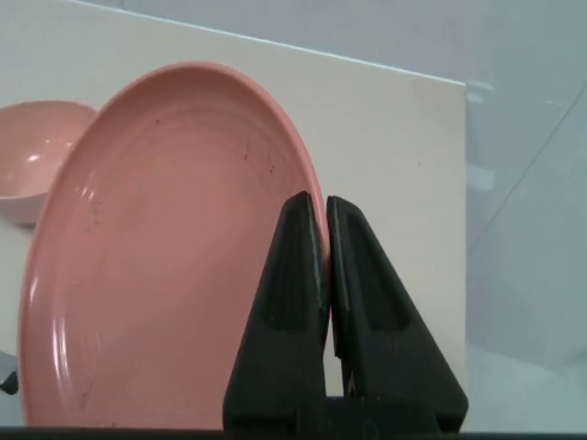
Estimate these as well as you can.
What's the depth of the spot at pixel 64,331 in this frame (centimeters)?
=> 19.9
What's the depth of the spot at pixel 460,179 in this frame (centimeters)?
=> 53.9
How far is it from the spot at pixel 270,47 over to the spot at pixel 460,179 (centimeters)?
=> 39.7
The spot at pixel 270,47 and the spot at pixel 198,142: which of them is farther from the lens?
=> spot at pixel 270,47
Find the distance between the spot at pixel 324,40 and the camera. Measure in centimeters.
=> 67.8
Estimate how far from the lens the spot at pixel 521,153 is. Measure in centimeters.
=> 73.6
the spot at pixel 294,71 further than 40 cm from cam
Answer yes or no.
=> Yes
